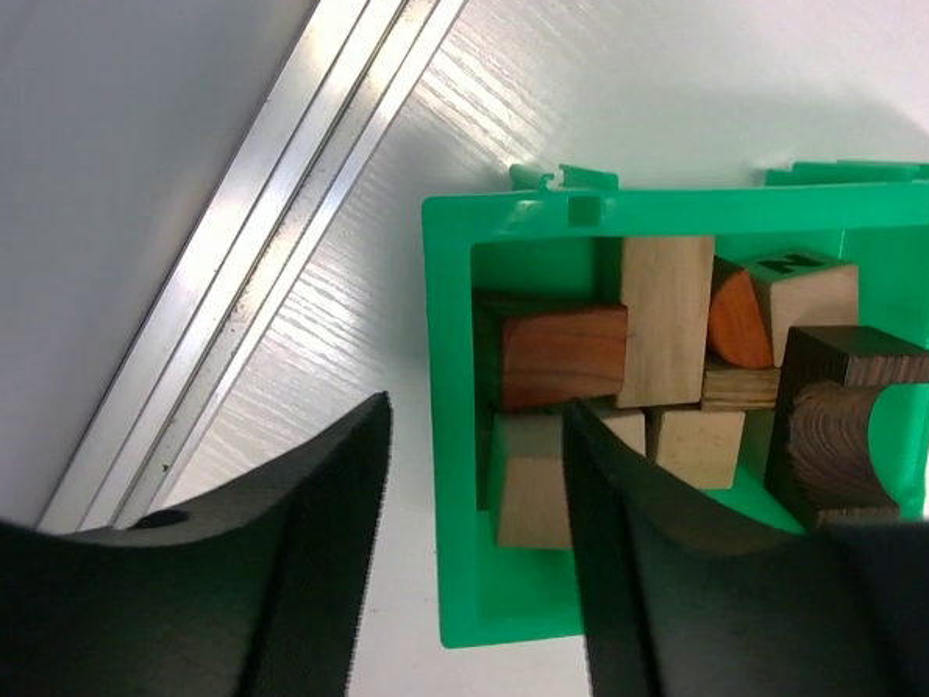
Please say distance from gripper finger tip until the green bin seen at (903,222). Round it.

The fingertips are 11 cm from the green bin seen at (903,222).

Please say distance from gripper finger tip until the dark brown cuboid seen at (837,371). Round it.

The fingertips are 11 cm from the dark brown cuboid seen at (837,371).

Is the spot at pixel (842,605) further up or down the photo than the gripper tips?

The spot at pixel (842,605) is further down in the photo.

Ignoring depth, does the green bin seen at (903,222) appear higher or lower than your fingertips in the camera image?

The green bin seen at (903,222) is higher in the camera image.

